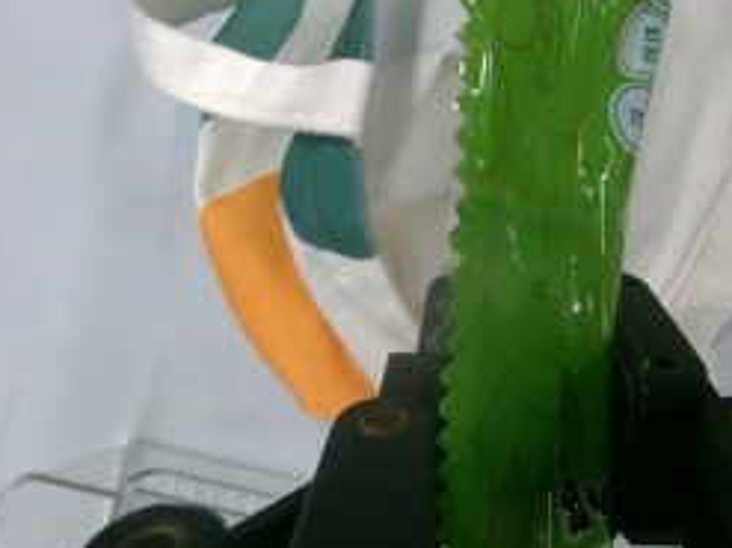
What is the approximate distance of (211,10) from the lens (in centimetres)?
32.2

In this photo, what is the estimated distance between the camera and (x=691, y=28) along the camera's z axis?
0.292m

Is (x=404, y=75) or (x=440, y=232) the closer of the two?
(x=404, y=75)

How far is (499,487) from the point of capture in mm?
78

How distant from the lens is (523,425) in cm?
7.9

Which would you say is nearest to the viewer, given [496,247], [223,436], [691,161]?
[496,247]

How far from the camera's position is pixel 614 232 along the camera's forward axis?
0.277ft

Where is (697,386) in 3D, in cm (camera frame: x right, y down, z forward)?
(4.0, 1.4, 7.2)

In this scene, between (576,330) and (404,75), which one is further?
(404,75)

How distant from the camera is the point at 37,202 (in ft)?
1.182

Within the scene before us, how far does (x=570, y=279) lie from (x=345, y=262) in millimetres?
131

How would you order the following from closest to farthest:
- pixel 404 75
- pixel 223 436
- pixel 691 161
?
pixel 404 75 < pixel 691 161 < pixel 223 436

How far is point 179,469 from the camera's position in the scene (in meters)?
0.335

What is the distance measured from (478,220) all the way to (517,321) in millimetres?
14

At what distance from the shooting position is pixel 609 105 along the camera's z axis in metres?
0.083

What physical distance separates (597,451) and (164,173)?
1.005 feet

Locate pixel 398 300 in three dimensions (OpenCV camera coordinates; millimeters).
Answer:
(11, 8, 205)

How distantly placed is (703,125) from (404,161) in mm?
147

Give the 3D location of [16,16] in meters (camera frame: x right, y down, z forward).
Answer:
(-0.180, -0.135, 0.370)

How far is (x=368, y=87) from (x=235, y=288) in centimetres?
12.3

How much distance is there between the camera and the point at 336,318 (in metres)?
0.228

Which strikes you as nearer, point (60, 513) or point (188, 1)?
point (188, 1)

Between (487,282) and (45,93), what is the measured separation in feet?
1.155
